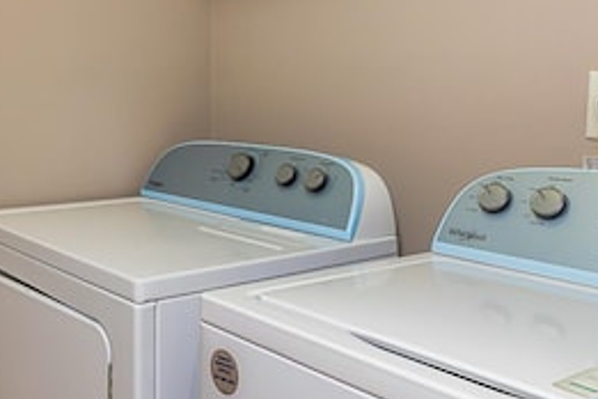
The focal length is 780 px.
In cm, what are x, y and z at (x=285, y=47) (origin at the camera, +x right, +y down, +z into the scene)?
(-4, -40, 201)

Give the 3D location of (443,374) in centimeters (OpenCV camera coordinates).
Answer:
(14, 18, 88)

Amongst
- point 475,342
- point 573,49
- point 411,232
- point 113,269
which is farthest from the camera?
point 411,232

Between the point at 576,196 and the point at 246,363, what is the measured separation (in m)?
0.59

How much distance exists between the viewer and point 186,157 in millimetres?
1960

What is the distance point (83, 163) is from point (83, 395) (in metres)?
0.80

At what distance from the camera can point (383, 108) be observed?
1.82 meters

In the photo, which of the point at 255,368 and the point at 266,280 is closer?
the point at 255,368

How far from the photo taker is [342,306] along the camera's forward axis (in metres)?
1.09

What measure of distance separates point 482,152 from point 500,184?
0.28 m

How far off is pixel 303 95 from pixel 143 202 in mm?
488

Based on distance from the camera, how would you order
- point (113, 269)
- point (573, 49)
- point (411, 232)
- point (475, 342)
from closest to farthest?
point (475, 342), point (113, 269), point (573, 49), point (411, 232)

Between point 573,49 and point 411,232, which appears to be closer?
point 573,49

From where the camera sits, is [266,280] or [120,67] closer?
[266,280]

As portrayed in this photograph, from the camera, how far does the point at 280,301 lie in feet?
3.64

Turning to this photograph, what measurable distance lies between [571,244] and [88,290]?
76 cm

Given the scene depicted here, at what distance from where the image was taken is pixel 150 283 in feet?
3.90

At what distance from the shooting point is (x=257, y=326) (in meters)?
1.04

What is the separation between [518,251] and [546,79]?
15.6 inches

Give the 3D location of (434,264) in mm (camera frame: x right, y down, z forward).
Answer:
(218, 103, 1377)

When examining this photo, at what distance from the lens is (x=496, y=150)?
5.35 ft

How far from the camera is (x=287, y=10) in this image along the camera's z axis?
199 cm

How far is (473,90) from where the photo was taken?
1.65 meters
